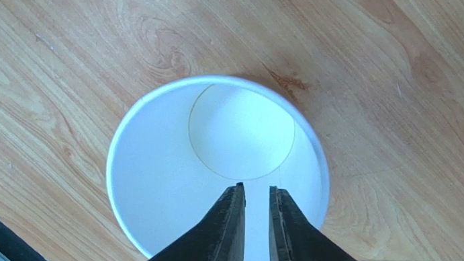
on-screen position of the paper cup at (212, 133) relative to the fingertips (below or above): above
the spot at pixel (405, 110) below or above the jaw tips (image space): above
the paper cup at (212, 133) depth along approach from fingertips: 8.5 centimeters
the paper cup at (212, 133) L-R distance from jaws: left 2.5 centimeters
